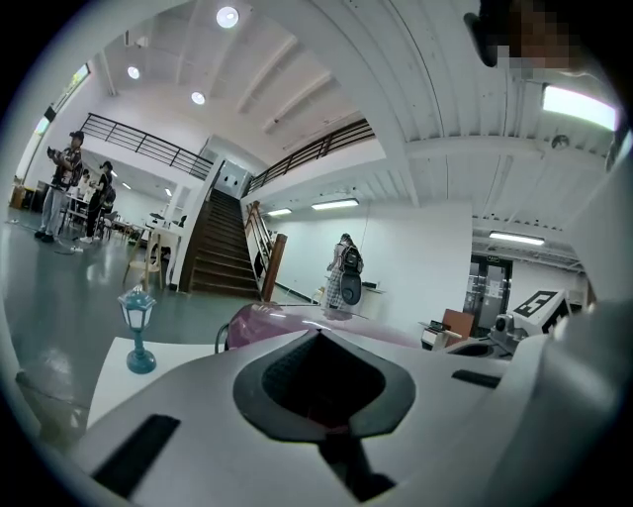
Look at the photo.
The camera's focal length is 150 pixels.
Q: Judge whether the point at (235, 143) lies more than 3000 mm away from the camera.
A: yes
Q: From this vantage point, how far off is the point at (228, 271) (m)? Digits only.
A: 2.648
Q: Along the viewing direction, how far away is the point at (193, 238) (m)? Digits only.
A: 1.705
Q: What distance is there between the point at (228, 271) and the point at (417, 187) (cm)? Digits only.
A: 377.1
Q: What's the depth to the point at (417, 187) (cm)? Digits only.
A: 215.7
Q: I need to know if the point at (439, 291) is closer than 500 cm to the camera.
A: yes
